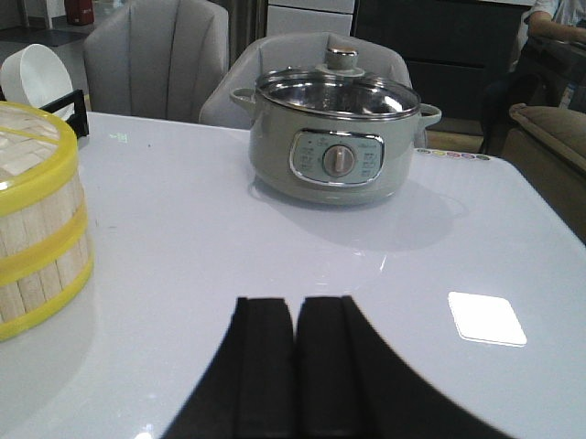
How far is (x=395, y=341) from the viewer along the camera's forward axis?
410 mm

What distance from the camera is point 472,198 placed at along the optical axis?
2.314 ft

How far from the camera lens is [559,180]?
1.305 meters

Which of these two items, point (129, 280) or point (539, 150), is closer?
point (129, 280)

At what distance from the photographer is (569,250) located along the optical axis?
0.597m

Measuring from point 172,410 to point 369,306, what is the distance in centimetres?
20.5

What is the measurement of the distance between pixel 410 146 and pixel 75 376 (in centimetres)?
48.3

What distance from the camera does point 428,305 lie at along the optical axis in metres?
0.462

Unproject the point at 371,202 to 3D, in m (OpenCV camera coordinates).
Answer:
(0.119, -0.009, 0.661)

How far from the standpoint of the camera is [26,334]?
39.0 centimetres

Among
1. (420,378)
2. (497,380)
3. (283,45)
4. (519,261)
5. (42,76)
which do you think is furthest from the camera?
(283,45)

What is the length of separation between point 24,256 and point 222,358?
34.3 centimetres

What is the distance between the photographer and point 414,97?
641 mm

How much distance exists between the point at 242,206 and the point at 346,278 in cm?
19.8

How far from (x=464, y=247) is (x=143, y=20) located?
1.273m

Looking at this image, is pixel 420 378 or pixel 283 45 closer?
pixel 420 378

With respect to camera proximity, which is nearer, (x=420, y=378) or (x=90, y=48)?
(x=420, y=378)

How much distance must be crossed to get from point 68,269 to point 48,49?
1.445 ft

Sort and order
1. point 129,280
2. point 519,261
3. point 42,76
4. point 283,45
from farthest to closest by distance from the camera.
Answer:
1. point 283,45
2. point 42,76
3. point 519,261
4. point 129,280

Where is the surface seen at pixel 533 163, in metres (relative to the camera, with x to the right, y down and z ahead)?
(0.775, -0.146, 1.449)

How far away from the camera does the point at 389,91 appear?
0.645m

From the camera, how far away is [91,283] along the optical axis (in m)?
0.454

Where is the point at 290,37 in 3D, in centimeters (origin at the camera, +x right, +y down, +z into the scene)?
(0.1, -37.7, 99.8)
